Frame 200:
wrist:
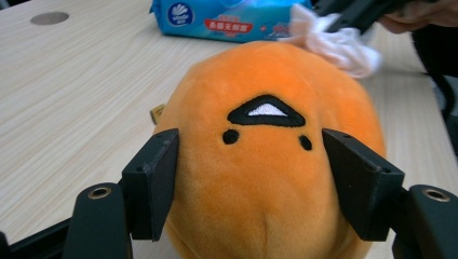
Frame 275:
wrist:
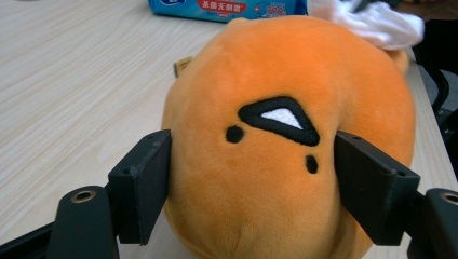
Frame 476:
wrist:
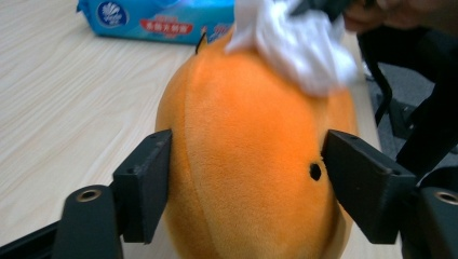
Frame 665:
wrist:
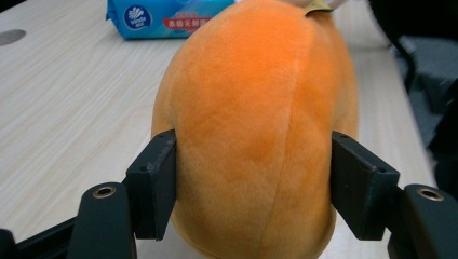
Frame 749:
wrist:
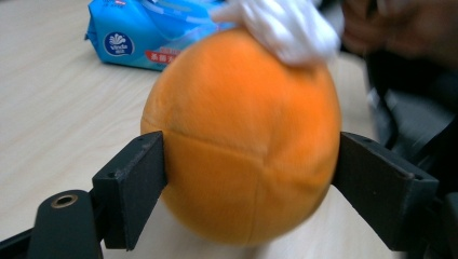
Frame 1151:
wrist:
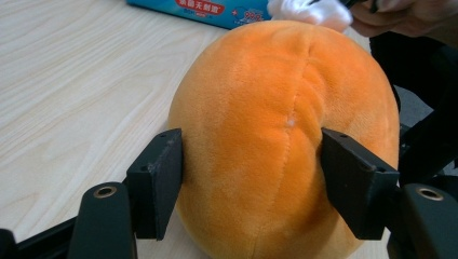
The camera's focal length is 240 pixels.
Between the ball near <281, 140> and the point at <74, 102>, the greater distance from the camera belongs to the point at <74, 102>.
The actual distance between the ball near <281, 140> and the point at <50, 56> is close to 0.228 metres.
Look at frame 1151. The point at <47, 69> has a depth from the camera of 0.197 metres.
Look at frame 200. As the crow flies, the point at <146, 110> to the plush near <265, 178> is 0.172 metres.
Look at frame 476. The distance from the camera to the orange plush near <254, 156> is 0.074 metres.
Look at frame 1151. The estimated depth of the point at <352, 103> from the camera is 0.093 metres.
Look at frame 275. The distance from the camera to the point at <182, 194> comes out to 0.079 metres.
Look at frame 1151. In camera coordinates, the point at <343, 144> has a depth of 0.077 metres.
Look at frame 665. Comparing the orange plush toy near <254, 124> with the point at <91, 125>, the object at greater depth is the point at <91, 125>.
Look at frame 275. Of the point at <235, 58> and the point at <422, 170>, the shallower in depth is the point at <235, 58>.
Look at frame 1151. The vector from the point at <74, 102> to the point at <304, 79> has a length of 0.175 metres.
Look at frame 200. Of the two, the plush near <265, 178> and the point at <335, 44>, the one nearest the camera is the plush near <265, 178>.
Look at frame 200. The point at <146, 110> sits 0.220 metres from the camera.
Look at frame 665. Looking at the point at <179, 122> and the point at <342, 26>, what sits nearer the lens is the point at <179, 122>.
